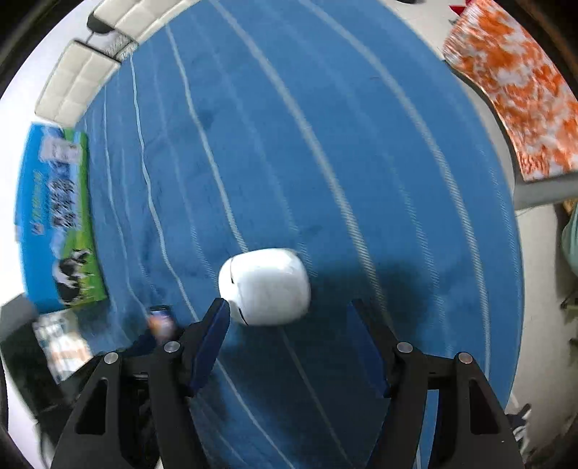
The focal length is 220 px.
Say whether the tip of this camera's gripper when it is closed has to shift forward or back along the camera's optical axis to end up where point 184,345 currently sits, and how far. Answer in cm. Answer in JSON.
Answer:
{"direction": "back", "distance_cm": 4.9}

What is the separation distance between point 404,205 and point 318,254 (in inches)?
2.59

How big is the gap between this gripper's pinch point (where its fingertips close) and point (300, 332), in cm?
4.0

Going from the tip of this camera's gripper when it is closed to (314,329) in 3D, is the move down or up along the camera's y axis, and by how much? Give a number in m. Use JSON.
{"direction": "down", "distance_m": 0.025}

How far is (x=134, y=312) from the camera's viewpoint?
0.211 metres

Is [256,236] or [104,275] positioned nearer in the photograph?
[256,236]

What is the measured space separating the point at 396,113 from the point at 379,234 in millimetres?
88

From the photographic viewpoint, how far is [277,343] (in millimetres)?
162

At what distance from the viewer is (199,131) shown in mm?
163

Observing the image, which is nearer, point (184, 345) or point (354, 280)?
point (184, 345)

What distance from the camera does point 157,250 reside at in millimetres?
187

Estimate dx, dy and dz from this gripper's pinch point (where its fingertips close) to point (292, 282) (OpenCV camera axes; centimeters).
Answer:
(0.2, -1.4, 0.6)

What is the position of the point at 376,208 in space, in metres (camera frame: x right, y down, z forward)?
(0.057, -0.024, 0.134)

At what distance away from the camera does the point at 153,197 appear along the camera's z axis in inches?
7.23

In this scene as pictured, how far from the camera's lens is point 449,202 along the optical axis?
11.9cm

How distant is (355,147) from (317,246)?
0.235ft

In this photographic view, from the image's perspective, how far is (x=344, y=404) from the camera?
0.152 meters

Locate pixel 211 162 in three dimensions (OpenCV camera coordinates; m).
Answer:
(-0.061, -0.066, 0.163)

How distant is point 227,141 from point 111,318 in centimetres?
28.6

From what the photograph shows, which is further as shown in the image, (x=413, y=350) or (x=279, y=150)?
(x=279, y=150)

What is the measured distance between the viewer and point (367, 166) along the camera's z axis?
0.435ft

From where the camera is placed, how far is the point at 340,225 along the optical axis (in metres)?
0.142

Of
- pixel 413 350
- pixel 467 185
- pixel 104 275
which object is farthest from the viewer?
pixel 104 275

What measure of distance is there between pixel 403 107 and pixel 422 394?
0.165m

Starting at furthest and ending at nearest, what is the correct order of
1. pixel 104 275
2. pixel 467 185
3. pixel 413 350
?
pixel 104 275, pixel 467 185, pixel 413 350

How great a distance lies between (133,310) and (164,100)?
0.791 ft

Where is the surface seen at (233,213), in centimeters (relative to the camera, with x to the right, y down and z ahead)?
(-4.0, -2.4, 16.1)
